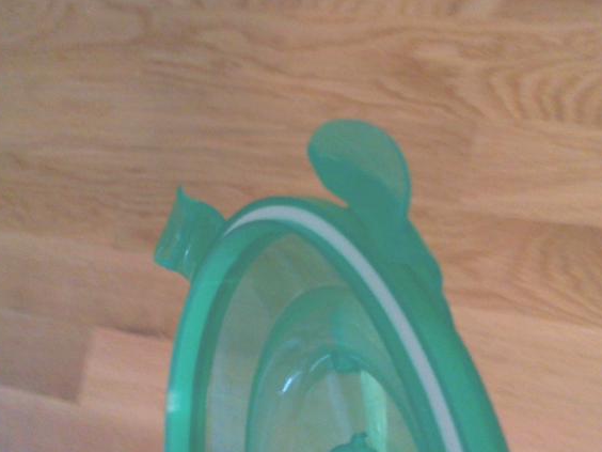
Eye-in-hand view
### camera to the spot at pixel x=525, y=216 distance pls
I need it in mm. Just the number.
332

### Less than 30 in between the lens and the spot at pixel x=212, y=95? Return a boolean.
true

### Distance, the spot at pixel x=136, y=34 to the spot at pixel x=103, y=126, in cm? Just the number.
5.9

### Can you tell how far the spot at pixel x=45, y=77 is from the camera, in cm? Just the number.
41.2

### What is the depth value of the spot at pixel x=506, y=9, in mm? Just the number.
335

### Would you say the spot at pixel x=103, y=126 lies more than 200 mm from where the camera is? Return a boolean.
true

